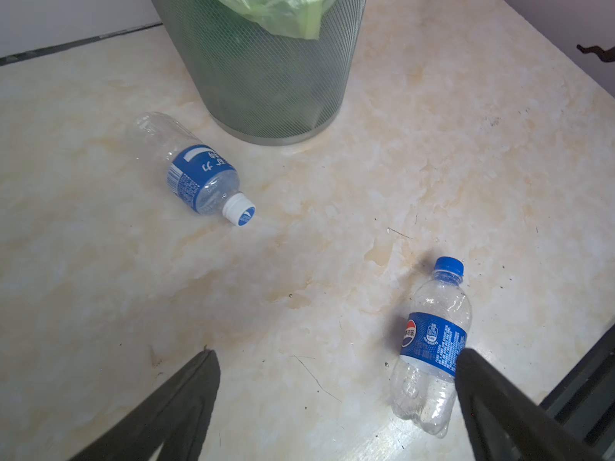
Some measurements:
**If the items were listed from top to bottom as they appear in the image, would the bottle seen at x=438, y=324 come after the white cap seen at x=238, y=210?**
yes

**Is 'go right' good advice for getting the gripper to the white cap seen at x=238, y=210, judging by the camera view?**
no

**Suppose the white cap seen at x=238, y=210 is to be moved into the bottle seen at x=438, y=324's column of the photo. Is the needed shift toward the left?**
no

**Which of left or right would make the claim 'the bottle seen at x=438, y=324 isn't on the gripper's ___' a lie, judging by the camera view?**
right

